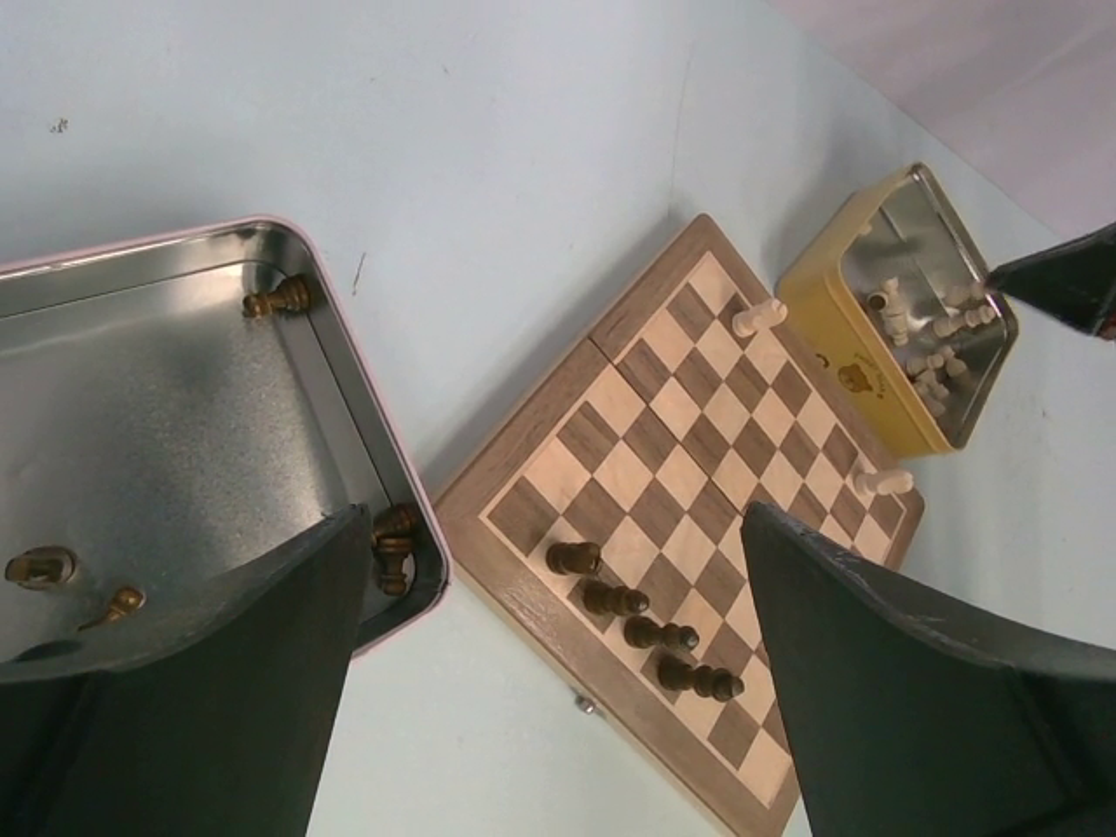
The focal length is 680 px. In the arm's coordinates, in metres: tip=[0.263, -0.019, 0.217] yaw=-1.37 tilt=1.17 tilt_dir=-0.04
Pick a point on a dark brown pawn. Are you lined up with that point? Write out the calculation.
Dark brown pawn: pixel (640, 632)
Spot straight below the gripper: (349, 544)
Error right in the picture ~ 0.147 m
Error up in the picture ~ -0.044 m
Picture right, in the arm's axes = (cos(yaw), sin(yaw)) = (cos(-1.37), sin(-1.37)) = (0.199, -0.980)
Picture up, in the arm's axes = (-sin(yaw), cos(yaw)) = (0.980, 0.199)
Move = error right * picture right + error up * picture up = 0.147 * (0.199, -0.980) + (-0.044) * (0.980, 0.199) = (-0.014, -0.153) m
Target = tip + move = (0.263, -0.019) + (-0.014, -0.153) = (0.249, -0.172) m
Distance to move = sqrt((-0.014)**2 + (-0.153)**2) = 0.154 m
Lined up (within 0.02 m)? 0.154 >= 0.02, so no
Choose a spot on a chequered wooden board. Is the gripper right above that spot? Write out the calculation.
Chequered wooden board: pixel (672, 422)
Spot straight below the gripper: (349, 544)
Error right in the picture ~ 0.179 m
Error up in the picture ~ 0.074 m
Picture right, in the arm's axes = (cos(yaw), sin(yaw)) = (cos(-1.37), sin(-1.37)) = (0.199, -0.980)
Picture up, in the arm's axes = (-sin(yaw), cos(yaw)) = (0.980, 0.199)
Move = error right * picture right + error up * picture up = 0.179 * (0.199, -0.980) + 0.074 * (0.980, 0.199) = (0.108, -0.161) m
Target = tip + move = (0.263, -0.019) + (0.108, -0.161) = (0.371, -0.180) m
Distance to move = sqrt(0.108**2 + (-0.161)**2) = 0.194 m
Lined up (within 0.02 m)? 0.194 >= 0.02, so no
